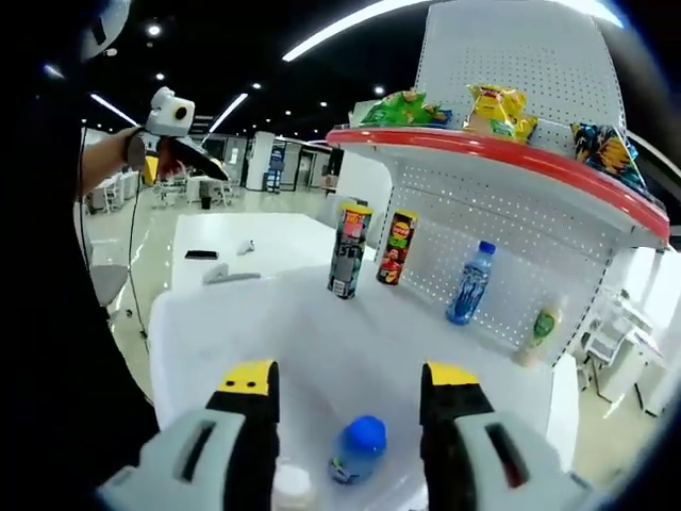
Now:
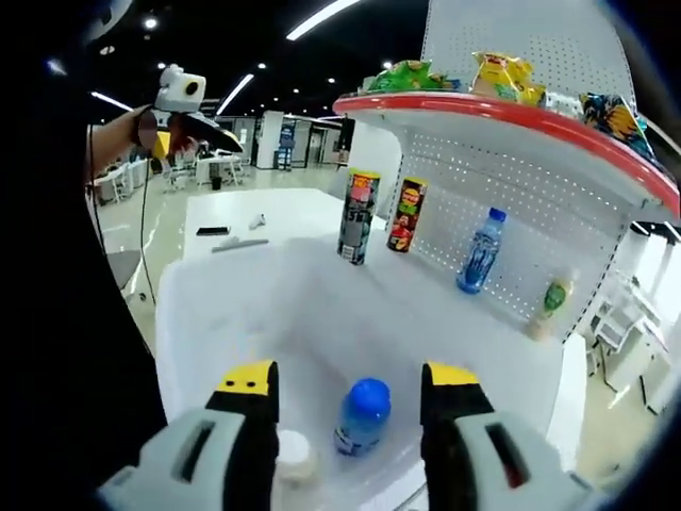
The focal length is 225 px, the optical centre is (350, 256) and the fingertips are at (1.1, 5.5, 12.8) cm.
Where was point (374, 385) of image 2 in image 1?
[370, 422]
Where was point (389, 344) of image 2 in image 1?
[380, 374]
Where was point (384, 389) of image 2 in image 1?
[380, 425]
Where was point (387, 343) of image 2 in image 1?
[378, 373]
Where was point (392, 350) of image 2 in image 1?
[383, 382]
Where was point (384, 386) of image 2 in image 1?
[380, 423]
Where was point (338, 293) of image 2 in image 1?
[329, 328]
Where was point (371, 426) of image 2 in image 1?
[368, 458]
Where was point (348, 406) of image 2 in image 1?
[344, 440]
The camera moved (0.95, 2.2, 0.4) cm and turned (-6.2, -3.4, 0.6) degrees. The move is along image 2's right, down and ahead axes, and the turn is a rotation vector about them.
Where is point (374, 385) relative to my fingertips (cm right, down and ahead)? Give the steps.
In image 1: (370, 422)
Lens distortion: too large to triangulate
Depth by eye ≈ 20.4 cm
Right of the camera ≈ 2.4 cm
Down from the camera ≈ 13.3 cm
Offset = (right, down, depth) - fingertips = (2.4, 13.3, 20.4) - (1.1, 5.5, 12.8) = (1.3, 7.8, 7.6) cm
Between the fingers? no
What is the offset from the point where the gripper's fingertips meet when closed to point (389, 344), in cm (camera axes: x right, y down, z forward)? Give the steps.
In image 1: (380, 374)
Lens distortion: small
Without the rotation = (380, 374) rotated by (6.2, 3.4, -0.6) degrees = (393, 345)
Parallax in x = 393 - 389 = 4 px, too small to triangulate
Depth by eye ≈ 31.4 cm
Right of the camera ≈ 5.8 cm
Down from the camera ≈ 13.2 cm
Offset = (right, down, depth) - fingertips = (5.8, 13.2, 31.4) - (1.1, 5.5, 12.8) = (4.7, 7.7, 18.6) cm
Between the fingers? no
